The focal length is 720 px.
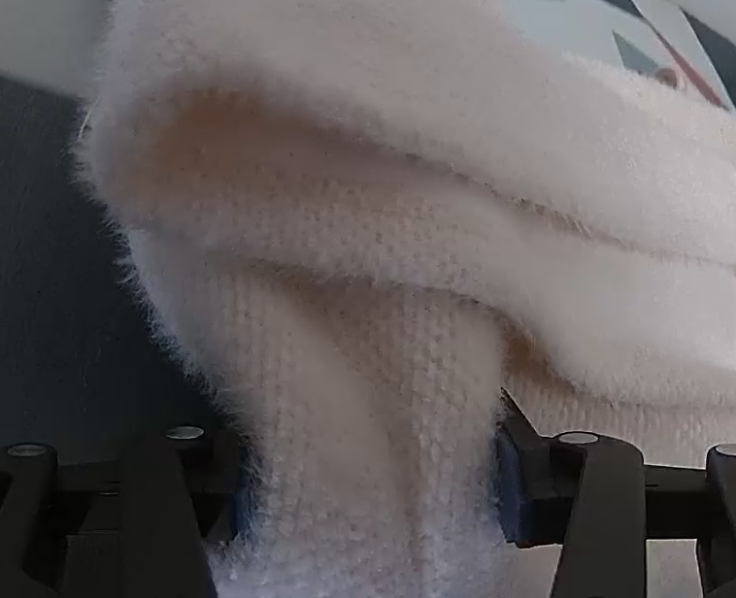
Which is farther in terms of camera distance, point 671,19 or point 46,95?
point 671,19

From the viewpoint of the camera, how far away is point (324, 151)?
12.8 centimetres

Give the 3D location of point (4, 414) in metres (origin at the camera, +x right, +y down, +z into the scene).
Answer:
(-0.078, 0.026, 0.141)

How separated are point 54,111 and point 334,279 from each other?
104 mm

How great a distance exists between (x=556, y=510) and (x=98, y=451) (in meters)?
0.098

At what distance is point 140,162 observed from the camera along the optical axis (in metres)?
0.122

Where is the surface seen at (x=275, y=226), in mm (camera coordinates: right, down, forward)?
(-16, -13, 127)

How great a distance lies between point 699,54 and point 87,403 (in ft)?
1.635

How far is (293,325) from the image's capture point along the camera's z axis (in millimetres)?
130

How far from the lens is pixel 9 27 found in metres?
0.183

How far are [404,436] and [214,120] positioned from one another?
65 mm

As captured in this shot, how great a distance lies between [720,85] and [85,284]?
18.80 inches

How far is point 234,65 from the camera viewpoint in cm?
11.9

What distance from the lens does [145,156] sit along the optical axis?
0.400 ft

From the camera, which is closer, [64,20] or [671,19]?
[64,20]

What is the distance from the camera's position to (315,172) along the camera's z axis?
12.8cm

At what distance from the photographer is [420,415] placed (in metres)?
0.129

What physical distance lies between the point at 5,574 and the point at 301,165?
0.281 feet

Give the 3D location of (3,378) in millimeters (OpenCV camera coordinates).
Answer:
(-80, 19, 144)

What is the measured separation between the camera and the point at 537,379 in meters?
0.154
